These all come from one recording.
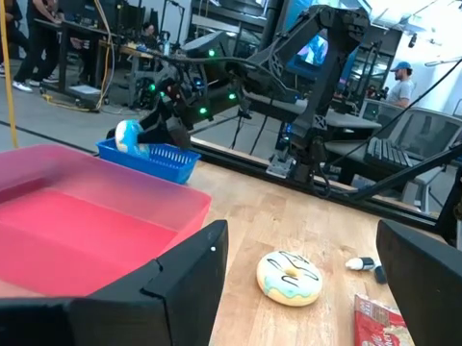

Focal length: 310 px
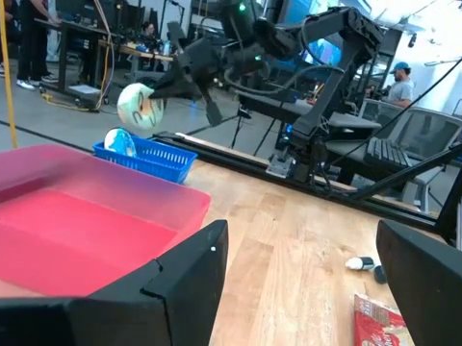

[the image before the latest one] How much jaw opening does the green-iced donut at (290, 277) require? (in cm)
8.2

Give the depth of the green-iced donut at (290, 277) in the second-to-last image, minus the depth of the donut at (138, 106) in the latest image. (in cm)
-13.3

